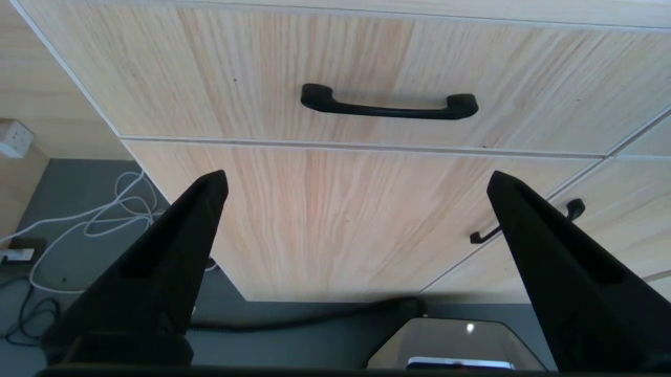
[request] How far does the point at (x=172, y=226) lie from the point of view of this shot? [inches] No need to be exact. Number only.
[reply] 4
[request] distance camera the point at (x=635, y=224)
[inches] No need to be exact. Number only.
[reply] 19
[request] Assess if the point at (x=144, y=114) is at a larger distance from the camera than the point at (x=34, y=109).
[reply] no
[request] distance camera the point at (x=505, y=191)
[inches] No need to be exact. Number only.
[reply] 5
